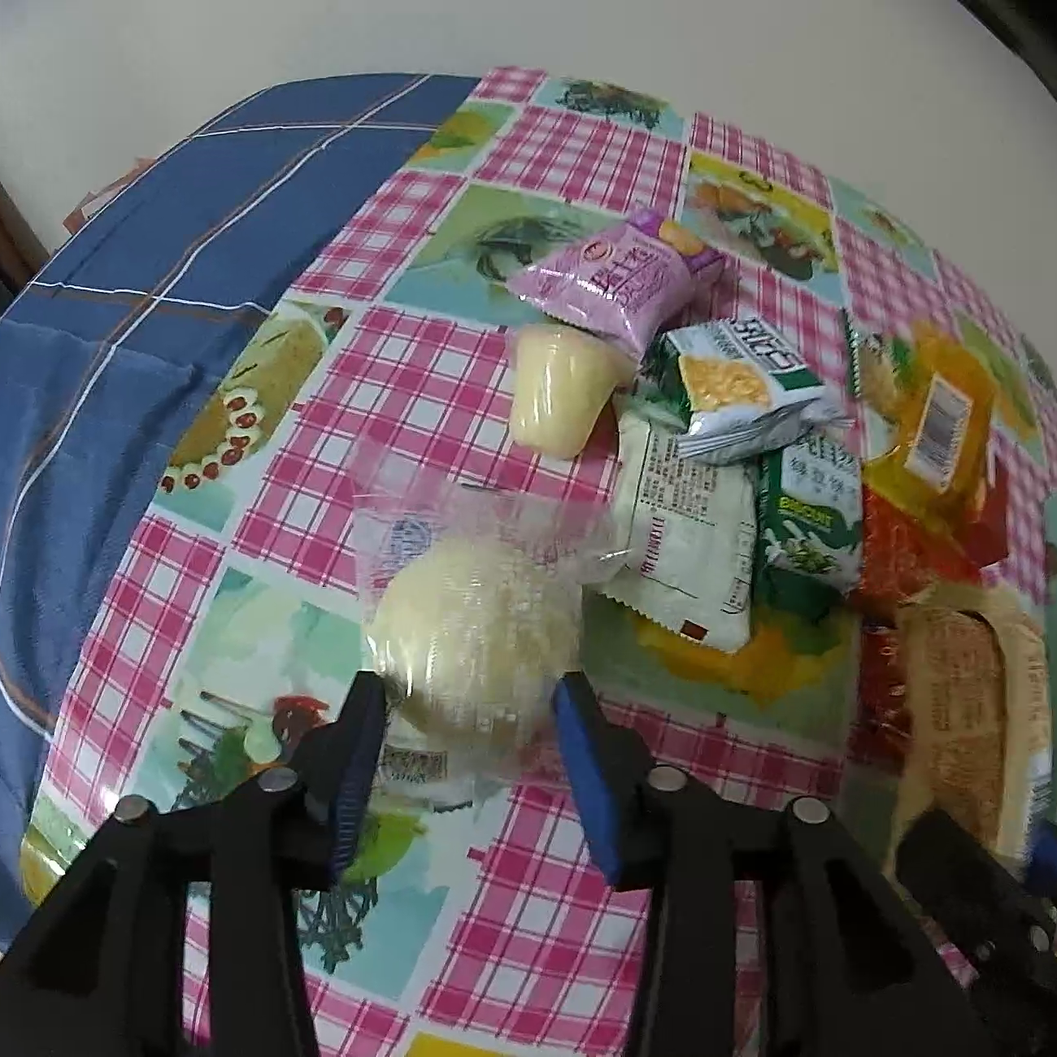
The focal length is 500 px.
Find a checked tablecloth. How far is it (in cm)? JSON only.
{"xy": [339, 456], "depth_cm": 17.8}
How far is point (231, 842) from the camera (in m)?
0.06
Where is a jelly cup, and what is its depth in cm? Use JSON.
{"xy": [554, 395], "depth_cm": 15.5}
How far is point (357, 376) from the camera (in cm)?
18.9
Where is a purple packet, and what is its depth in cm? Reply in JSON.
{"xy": [619, 281], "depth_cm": 16.6}
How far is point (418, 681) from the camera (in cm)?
11.6
